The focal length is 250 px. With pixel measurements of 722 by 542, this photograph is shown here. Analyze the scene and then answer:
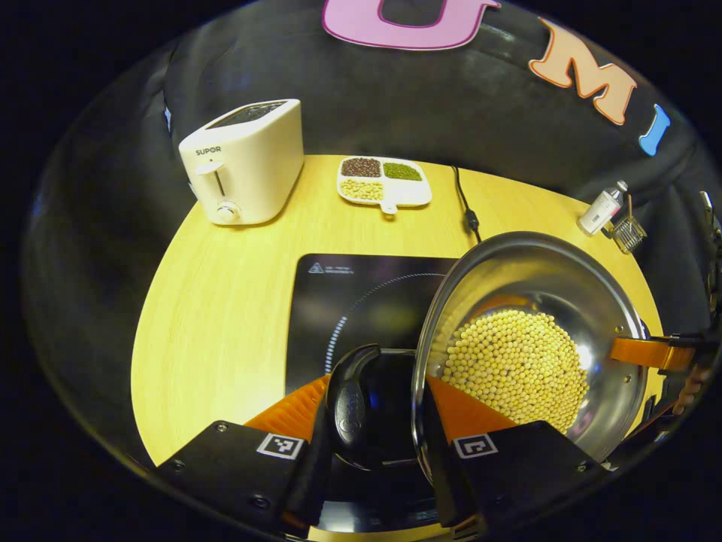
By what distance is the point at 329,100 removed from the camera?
323mm

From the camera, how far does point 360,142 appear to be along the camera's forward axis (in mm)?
414

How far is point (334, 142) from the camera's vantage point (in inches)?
16.23

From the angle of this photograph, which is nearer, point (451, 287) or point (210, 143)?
point (451, 287)

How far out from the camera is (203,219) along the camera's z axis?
318 mm

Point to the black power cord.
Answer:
[468,213]

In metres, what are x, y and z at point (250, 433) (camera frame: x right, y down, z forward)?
(-0.043, 0.068, 0.062)

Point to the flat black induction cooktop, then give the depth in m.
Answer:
[356,298], 0.207 m

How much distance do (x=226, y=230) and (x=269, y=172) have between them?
0.118 metres

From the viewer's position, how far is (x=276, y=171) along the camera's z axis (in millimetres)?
276

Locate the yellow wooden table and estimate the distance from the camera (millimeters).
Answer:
(229, 301), 245 millimeters

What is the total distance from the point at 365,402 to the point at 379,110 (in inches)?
18.53

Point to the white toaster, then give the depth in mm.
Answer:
[244, 173], 232 mm

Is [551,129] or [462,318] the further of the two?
[551,129]

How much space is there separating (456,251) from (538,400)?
0.240 metres

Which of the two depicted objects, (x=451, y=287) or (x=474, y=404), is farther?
(x=451, y=287)

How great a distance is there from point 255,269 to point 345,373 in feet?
0.678

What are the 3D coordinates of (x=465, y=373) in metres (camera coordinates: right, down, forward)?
(0.084, 0.095, 0.166)

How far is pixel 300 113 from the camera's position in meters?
0.311

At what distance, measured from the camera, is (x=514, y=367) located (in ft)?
0.550

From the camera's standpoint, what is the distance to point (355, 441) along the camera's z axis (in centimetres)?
8.6
